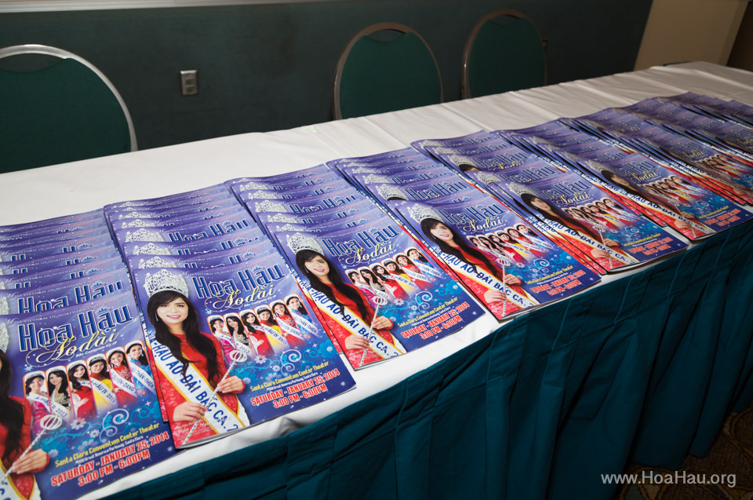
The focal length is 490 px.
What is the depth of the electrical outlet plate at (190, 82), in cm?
183.8
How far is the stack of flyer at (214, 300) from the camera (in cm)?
55.3
